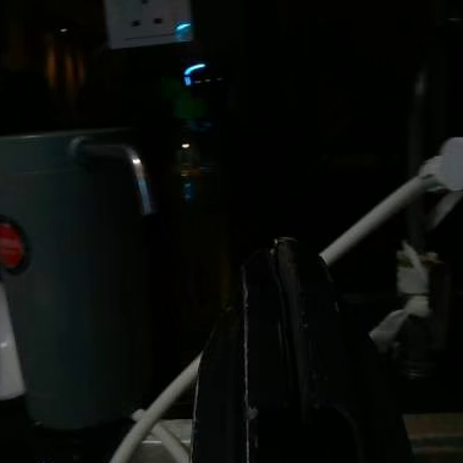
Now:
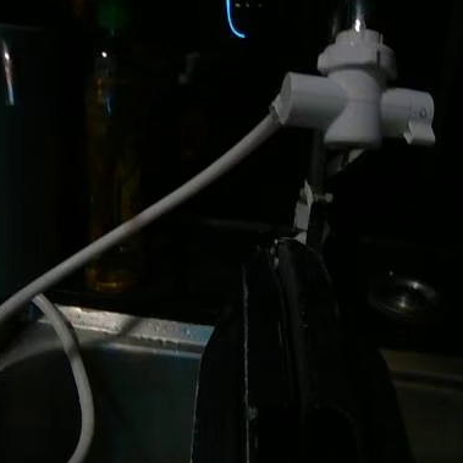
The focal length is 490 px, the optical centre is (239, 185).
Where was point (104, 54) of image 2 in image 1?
[186, 145]
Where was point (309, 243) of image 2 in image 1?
[433, 309]
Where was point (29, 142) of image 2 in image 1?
[121, 247]
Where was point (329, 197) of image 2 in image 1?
[432, 256]
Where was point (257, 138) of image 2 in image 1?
[395, 209]
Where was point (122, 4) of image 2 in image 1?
[196, 92]
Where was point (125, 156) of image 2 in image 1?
[218, 247]
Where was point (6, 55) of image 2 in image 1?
[136, 162]
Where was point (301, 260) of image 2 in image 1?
on the gripper
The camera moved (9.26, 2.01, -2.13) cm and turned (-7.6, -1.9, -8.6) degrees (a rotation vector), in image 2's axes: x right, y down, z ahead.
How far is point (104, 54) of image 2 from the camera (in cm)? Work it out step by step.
In image 1: (186, 145)
Lens distortion: small
Corrected for the turn = (186, 145) rotated by (7.6, 1.9, 8.6) degrees = (213, 72)
Parallax in x = 213 − 104 = 109 px
Pixels from centre = 213 − 239 = -26 px
Depth = (focal length × move right − pixels from centre × move ahead) ÷ parallax = (490 × 9.26 − (-26) × (-2.13)) ÷ 109 = (4537.4 − 55.38) ÷ 109 = 4482.02 ÷ 109 = 41.1 cm
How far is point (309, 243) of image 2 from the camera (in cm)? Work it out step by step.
In image 1: (433, 309)
Lens distortion: small
Corrected for the turn = (433, 309) rotated by (7.6, 1.9, 8.6) degrees = (431, 271)
Parallax in x = 431 − 309 = 122 px
Pixels from centre = 431 − 239 = 192 px
Depth = (focal length × move right − pixels from centre × move ahead) ÷ parallax = (490 × 9.26 − 192 × (-2.13)) ÷ 122 = (4537.4 − (-408.96)) ÷ 122 = 4946.36 ÷ 122 = 40.5 cm
